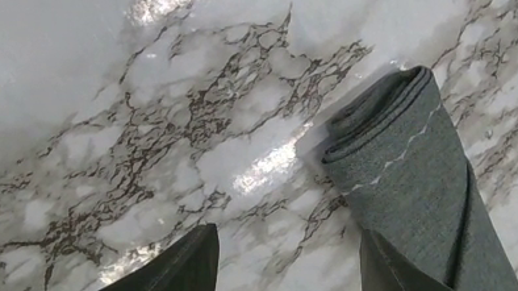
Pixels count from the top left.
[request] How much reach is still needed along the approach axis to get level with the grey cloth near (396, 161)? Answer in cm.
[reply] ~11.5 cm
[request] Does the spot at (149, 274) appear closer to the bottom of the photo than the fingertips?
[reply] yes
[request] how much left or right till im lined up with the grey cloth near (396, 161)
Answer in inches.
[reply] right 2.3 in
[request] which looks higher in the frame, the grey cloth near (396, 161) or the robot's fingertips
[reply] the grey cloth near (396, 161)
